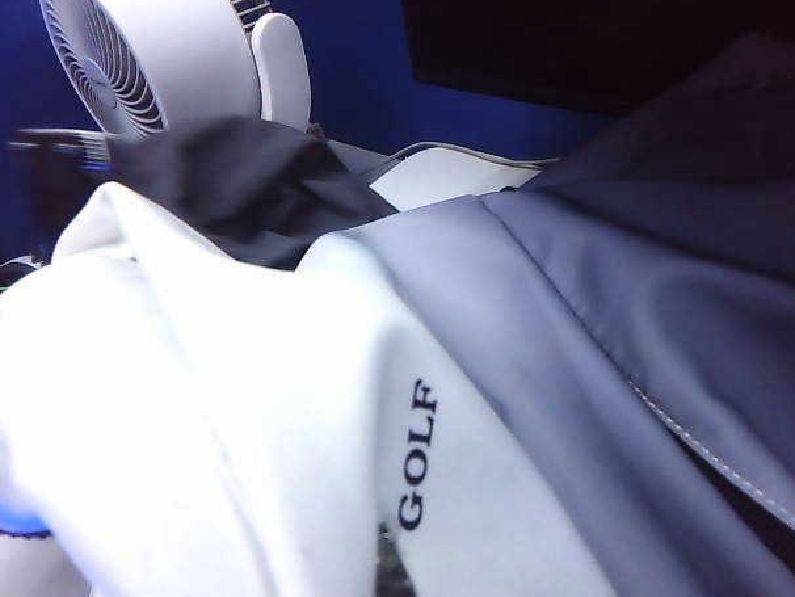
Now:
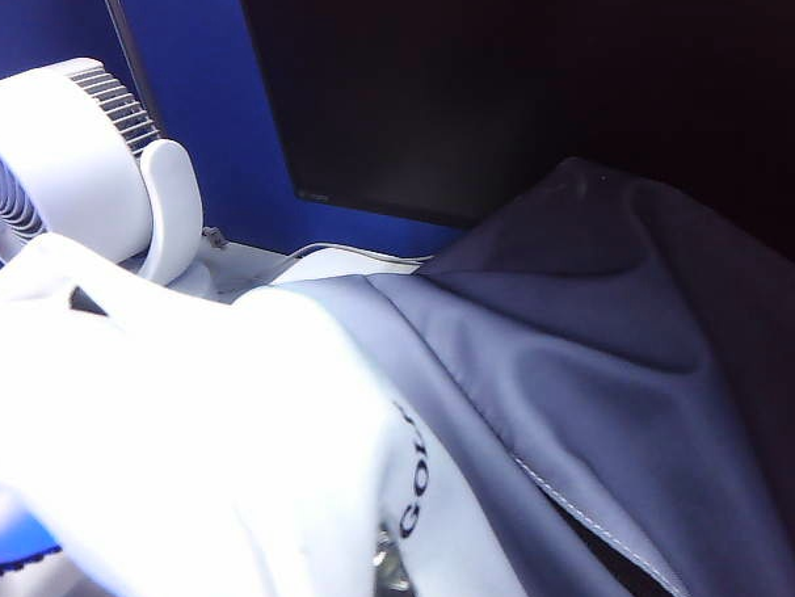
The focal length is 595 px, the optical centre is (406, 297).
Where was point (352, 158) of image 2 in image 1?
[485, 32]
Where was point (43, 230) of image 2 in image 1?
[154, 106]
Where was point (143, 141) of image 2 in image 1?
[255, 13]
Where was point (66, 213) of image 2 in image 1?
[176, 90]
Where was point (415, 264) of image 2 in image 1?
[534, 168]
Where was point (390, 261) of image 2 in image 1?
[503, 164]
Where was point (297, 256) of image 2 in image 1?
[399, 156]
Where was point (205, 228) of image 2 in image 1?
[308, 123]
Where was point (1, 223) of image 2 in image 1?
[112, 98]
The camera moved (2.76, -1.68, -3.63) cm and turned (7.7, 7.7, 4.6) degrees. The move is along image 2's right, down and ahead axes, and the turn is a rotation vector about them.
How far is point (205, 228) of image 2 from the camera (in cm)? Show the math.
Same point in image 1: (308, 123)
Lens distortion: small
Corrected for the turn = (308, 123) rotated by (-7.7, -7.7, -4.6) degrees = (217, 214)
Disparity in y = 214 - 228 = -14 px
Pixels from centre = 214 - 297 = -83 px
Depth = (focal length * move down - pixels from centre * move ahead) / disparity = (595 * (-1.68) - (-83) * (-3.63)) / (-14) = (-999.6 - 301.29) / (-14) = -1300.89 / (-14) = 92.9 cm
